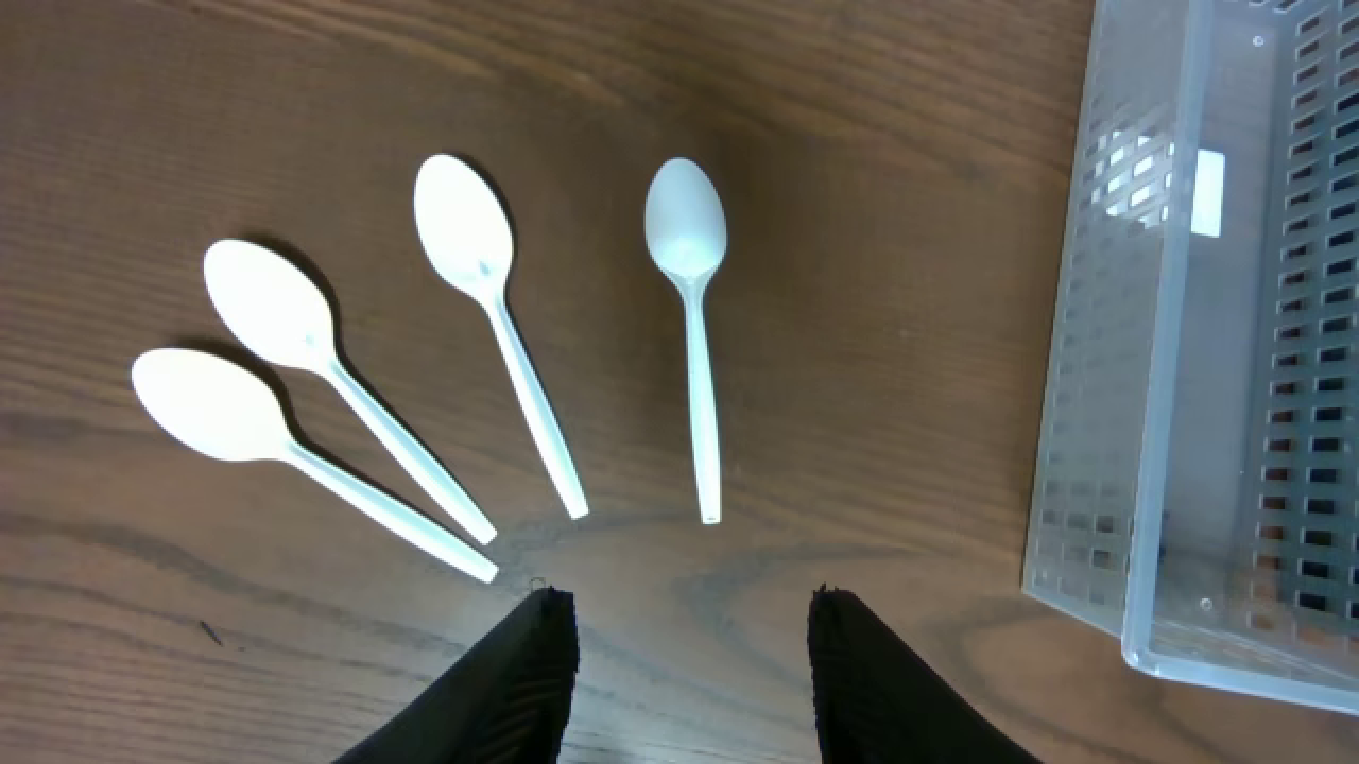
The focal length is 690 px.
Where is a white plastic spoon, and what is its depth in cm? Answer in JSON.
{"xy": [270, 304], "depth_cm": 29.5}
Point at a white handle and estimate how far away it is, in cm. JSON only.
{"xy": [398, 518], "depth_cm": 29.3}
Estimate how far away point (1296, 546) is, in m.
0.305
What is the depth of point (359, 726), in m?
0.285
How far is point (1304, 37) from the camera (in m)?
0.346
